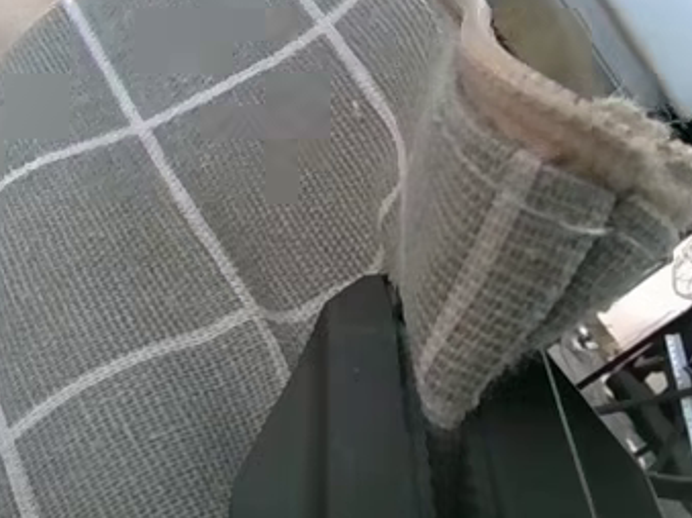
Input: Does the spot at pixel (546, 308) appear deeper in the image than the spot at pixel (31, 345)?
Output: Nope
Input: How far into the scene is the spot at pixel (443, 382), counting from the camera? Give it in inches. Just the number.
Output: 2.6
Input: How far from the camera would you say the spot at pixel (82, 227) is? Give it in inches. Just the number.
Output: 4.7
